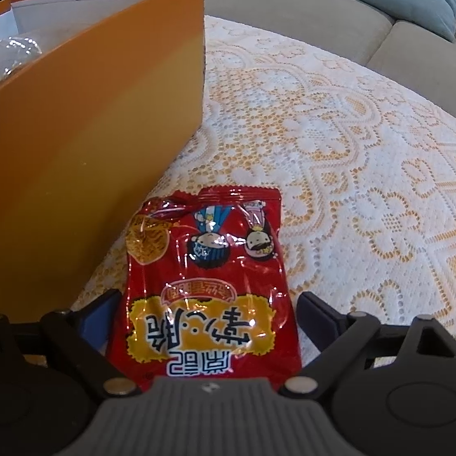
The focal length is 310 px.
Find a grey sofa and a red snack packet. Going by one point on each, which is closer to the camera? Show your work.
Grey sofa: pixel (298, 19), depth ≈ 43.9 cm
Red snack packet: pixel (211, 275), depth ≈ 13.7 cm
Comparison: 13.7 < 43.9
Closer to the camera: red snack packet
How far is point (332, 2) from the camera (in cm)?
51.3
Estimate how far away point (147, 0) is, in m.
0.113
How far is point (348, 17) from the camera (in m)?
0.469
